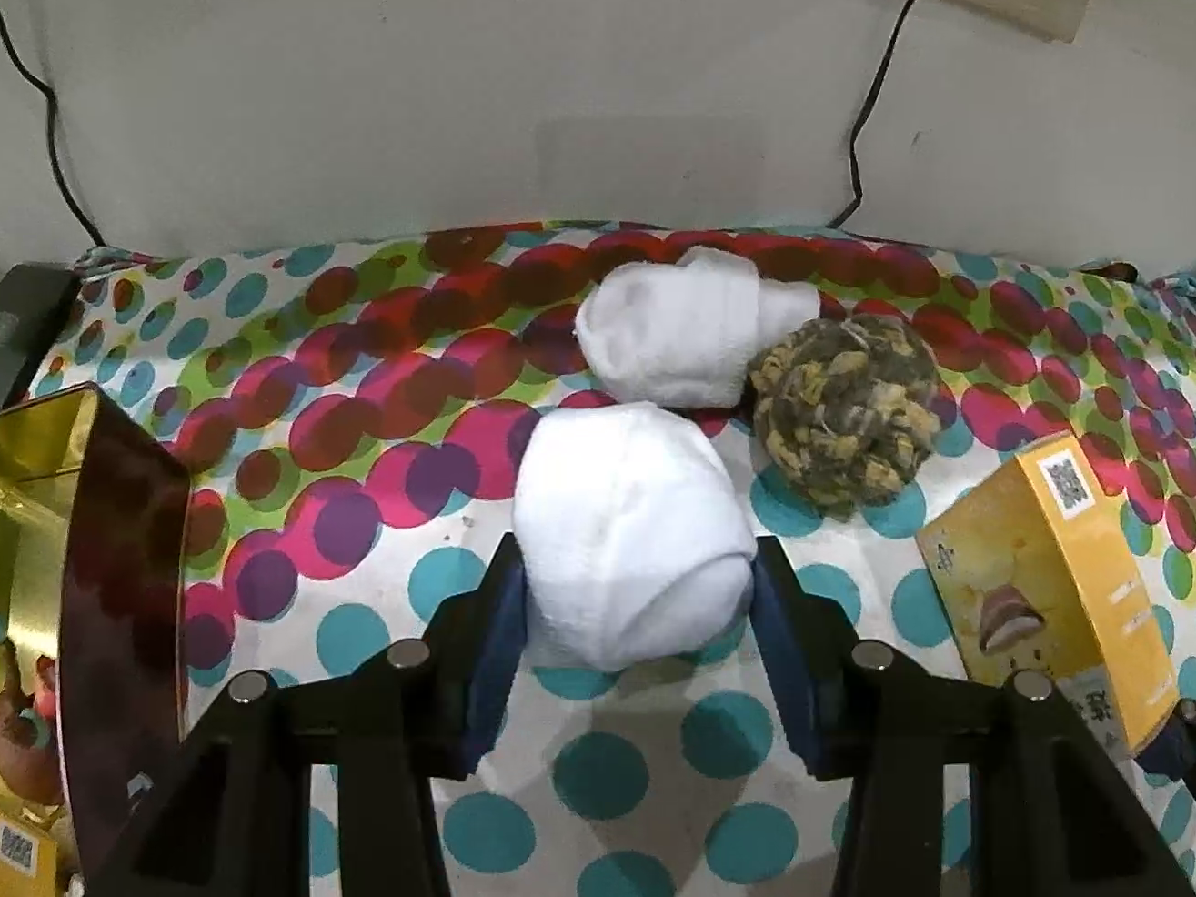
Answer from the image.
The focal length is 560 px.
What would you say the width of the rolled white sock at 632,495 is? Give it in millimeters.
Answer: Roughly 48 millimeters.
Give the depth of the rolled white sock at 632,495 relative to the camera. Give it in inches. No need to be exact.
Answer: Roughly 4 inches.
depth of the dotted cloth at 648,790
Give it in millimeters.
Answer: Roughly 117 millimeters.
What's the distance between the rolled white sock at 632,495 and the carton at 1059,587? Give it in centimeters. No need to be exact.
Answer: Roughly 10 centimeters.
